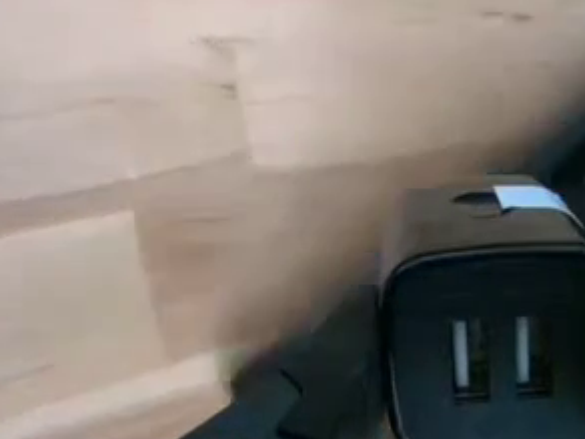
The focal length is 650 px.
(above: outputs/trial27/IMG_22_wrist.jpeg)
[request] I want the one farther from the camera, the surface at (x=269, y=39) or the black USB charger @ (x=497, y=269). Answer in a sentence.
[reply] It would be the surface at (x=269, y=39).
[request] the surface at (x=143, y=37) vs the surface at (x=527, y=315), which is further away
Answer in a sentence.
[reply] The surface at (x=143, y=37) is the farther one.
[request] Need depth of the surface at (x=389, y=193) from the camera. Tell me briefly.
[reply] Maybe 21.8cm.
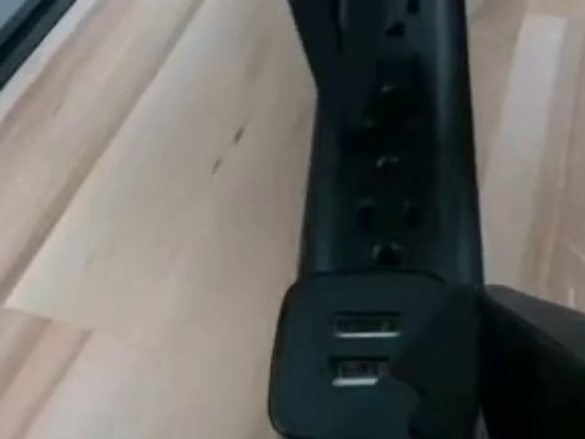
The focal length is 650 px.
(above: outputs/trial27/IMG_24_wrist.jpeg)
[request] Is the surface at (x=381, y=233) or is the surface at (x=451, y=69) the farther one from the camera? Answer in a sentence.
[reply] The surface at (x=451, y=69) is further away.
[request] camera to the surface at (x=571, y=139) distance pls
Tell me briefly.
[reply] About 21.9cm.
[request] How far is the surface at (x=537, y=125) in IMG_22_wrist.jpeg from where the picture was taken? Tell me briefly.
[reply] Looks like 24.9cm.
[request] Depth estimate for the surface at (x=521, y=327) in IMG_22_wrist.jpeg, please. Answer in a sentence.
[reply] It's roughly 8.6cm from the lens.
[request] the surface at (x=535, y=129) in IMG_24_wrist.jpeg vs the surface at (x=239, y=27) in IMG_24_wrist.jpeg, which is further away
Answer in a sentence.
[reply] The surface at (x=239, y=27) in IMG_24_wrist.jpeg sits farther back.
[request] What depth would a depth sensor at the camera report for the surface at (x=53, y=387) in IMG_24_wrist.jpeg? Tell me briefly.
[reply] About 19.9cm from the camera.
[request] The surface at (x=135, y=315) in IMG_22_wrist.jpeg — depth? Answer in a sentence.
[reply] I'd estimate 18.4cm.
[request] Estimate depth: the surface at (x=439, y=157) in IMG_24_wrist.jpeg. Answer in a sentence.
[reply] It's about 17.9cm away.
